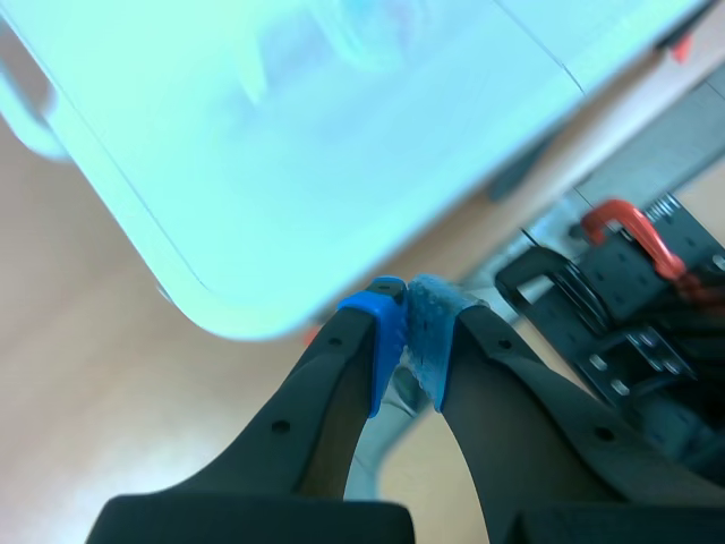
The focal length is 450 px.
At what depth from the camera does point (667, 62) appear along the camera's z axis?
1.584 ft

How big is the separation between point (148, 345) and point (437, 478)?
0.35m

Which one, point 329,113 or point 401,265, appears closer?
point 329,113

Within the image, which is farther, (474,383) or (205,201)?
(205,201)

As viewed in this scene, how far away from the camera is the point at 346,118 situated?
0.29 metres

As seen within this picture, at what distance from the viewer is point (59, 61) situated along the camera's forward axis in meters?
0.31

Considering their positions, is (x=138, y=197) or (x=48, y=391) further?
(x=48, y=391)

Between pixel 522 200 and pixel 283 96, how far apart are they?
297mm

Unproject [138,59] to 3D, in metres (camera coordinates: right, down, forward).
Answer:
(-0.158, -0.154, 0.306)

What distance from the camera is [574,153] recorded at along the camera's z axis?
0.48 metres

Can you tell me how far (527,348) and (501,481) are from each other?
1.05 inches

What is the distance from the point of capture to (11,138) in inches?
21.88

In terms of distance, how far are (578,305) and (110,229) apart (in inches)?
21.06

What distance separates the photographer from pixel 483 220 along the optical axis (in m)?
0.49

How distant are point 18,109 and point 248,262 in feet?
0.71

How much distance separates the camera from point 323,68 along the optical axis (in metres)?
0.29

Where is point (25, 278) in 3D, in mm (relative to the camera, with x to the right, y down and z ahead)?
(-417, -3, 539)

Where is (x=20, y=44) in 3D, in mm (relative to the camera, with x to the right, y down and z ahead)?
(-249, -170, 319)

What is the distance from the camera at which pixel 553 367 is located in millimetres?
444

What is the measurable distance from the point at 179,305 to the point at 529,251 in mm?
346

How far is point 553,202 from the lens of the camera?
1.585 ft

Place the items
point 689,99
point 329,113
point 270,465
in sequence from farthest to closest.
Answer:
point 689,99, point 329,113, point 270,465

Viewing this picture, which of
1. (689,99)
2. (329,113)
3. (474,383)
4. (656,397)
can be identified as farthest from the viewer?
(689,99)
